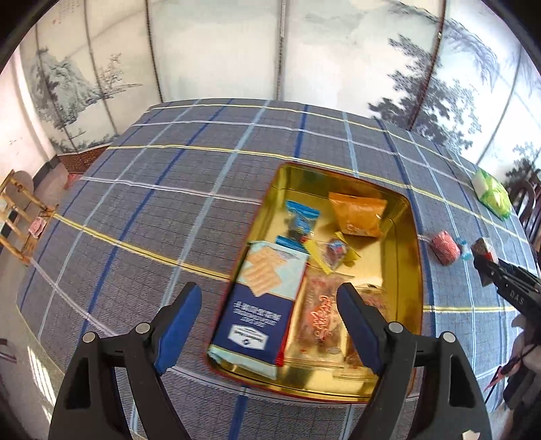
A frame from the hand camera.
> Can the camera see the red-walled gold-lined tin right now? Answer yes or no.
Yes.
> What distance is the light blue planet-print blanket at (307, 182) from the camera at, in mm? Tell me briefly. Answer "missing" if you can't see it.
missing
